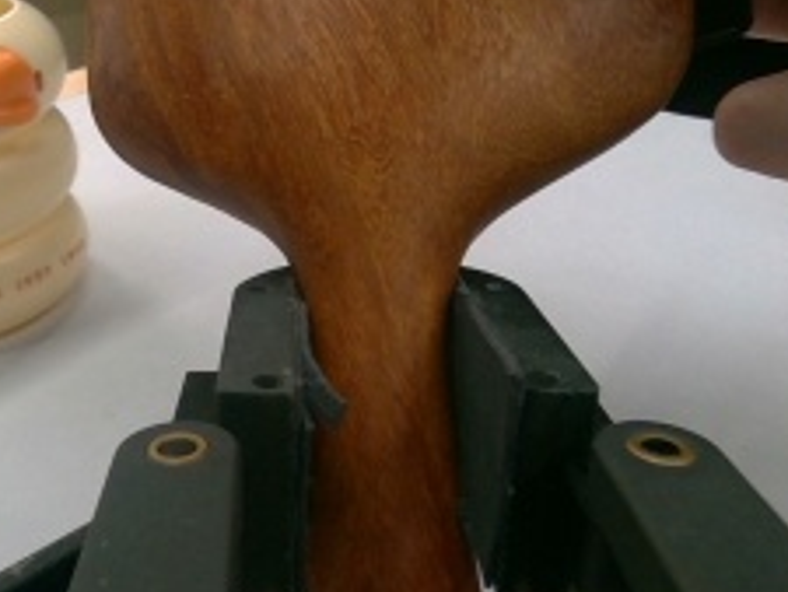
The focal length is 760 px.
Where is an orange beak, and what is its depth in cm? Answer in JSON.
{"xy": [12, 82], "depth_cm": 21.8}
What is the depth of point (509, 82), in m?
0.084
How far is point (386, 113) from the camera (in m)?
0.083
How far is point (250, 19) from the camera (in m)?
0.084
